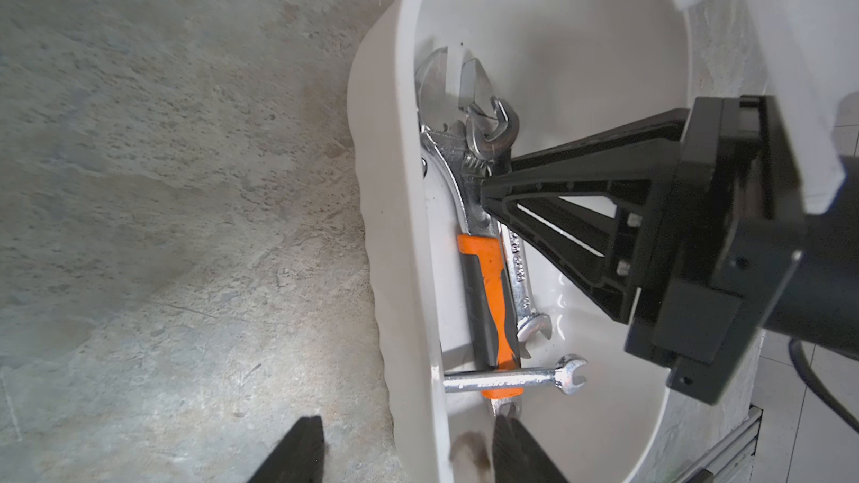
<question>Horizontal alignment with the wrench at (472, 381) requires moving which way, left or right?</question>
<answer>right</answer>
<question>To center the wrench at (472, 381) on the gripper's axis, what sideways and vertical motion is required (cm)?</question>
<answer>right 3.0 centimetres, then down 7.0 centimetres</answer>
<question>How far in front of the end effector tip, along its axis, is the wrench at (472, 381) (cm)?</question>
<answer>7.1 centimetres</answer>
